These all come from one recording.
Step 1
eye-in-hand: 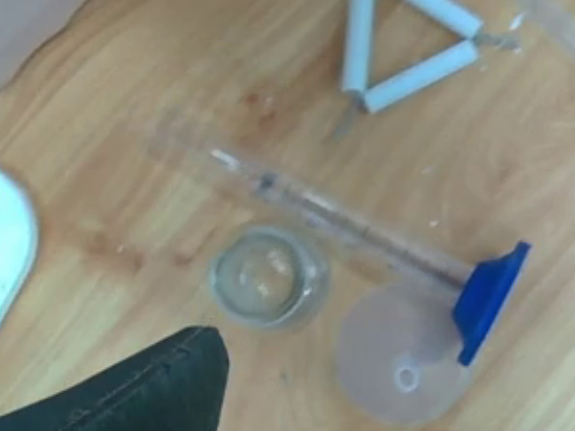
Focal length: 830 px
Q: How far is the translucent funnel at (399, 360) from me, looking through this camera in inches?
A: 15
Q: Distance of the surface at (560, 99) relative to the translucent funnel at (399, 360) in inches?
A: 6
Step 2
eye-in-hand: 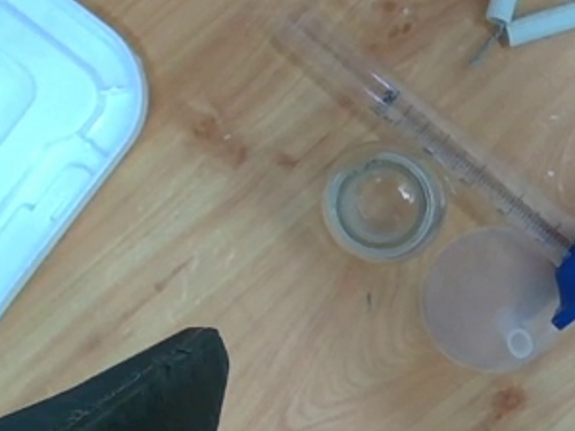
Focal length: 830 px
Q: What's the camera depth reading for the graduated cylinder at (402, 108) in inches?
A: 14
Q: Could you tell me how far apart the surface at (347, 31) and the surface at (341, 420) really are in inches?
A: 7
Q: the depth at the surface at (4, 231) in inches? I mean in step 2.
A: 15
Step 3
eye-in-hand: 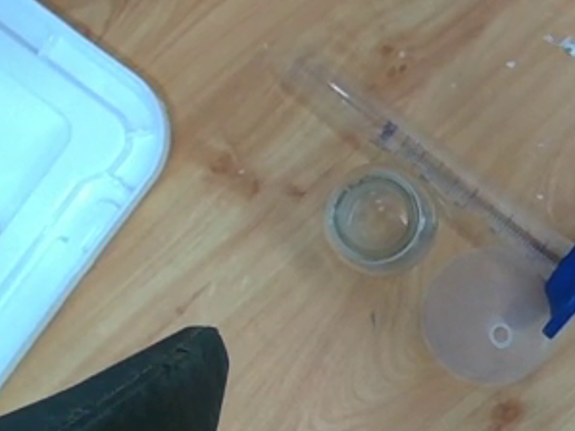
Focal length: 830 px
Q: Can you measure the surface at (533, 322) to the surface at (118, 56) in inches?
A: 9
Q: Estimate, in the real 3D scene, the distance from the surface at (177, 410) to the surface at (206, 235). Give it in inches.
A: 11
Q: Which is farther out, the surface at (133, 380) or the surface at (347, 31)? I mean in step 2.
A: surface at (347, 31)
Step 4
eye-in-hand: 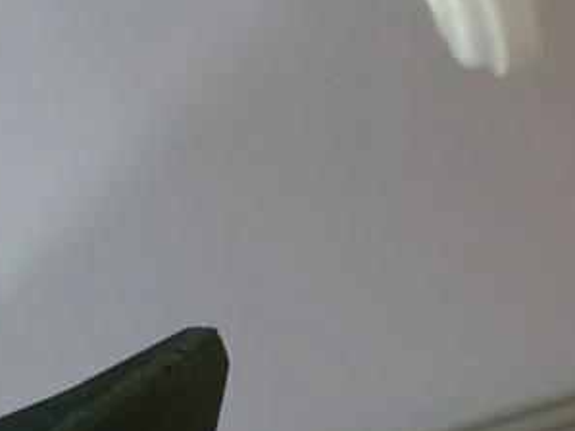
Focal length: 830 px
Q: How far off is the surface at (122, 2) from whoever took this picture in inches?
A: 22
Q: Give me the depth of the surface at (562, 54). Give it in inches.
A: 23
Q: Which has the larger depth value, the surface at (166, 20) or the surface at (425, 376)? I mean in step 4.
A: surface at (425, 376)
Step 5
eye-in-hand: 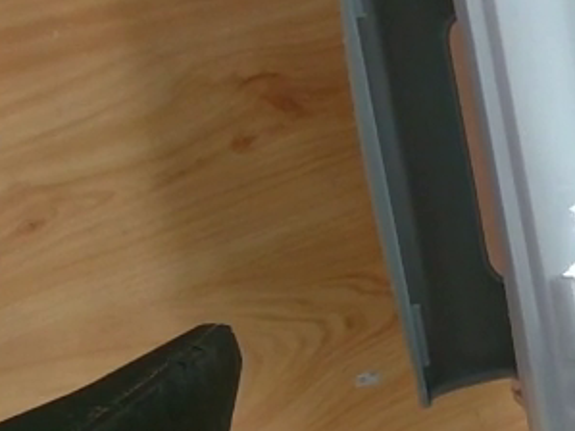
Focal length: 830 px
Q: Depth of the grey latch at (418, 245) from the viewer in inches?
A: 7
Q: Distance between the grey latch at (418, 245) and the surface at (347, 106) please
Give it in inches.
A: 5
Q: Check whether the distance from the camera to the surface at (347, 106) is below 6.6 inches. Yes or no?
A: no
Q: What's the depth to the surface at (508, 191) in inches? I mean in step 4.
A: 24
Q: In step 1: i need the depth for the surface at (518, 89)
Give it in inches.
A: 15
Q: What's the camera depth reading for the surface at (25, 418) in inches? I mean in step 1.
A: 4
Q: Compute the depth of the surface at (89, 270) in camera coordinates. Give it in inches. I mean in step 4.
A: 25
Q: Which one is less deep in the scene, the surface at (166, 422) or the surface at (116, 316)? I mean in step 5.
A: surface at (166, 422)
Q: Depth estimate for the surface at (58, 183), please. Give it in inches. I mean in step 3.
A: 16
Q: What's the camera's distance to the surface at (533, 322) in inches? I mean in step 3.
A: 15
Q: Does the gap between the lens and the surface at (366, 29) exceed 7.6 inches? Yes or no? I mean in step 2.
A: yes
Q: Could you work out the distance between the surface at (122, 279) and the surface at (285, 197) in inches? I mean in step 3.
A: 3
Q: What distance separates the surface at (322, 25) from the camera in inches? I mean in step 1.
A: 15
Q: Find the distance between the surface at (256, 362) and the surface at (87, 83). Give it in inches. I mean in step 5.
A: 4
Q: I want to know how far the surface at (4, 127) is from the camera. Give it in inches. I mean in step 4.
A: 23
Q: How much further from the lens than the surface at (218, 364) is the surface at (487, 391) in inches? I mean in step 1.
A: 8
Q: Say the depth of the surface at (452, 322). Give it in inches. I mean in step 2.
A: 14
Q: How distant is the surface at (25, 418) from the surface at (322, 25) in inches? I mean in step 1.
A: 12
